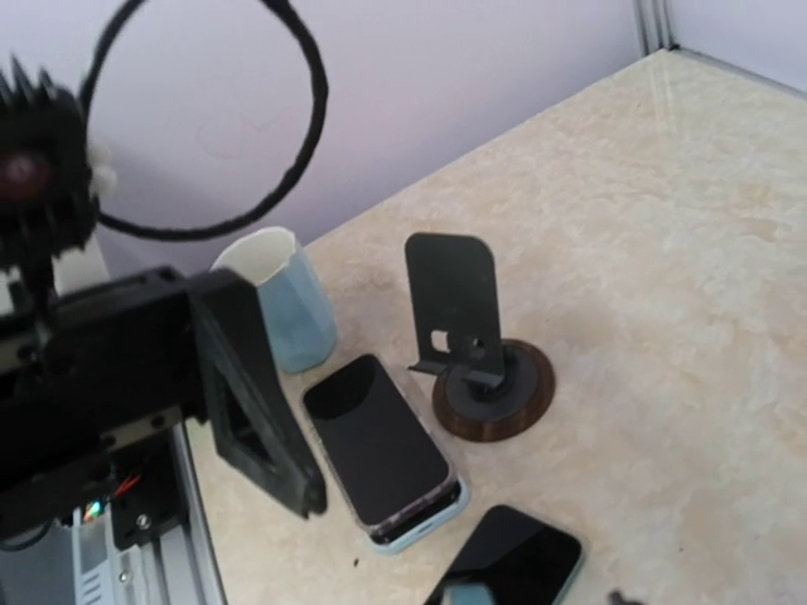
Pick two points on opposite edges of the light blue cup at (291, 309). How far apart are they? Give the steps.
True size ≈ 12.8 cm
Opposite edges: (244, 237), (324, 359)
Apparent size = √((324 − 244)² + (359 − 237)²) = 146 px
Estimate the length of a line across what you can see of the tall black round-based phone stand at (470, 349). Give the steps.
True size ≈ 15.7 cm
Opposite edges: (411, 237), (516, 434)
Apparent size = √((516 − 411)² + (434 − 237)²) = 223 px
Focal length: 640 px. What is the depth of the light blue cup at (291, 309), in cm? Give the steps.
Distance from the camera = focal length × true size ÷ apparent size = 640 × 12.8 ÷ 146 = 56.1 cm
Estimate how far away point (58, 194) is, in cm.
15.3
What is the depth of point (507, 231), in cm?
61.0
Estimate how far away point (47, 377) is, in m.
0.181
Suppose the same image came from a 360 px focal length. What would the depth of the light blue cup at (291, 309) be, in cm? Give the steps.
Distance from the camera = focal length × true size ÷ apparent size = 360 × 12.8 ÷ 146 = 31.6 cm
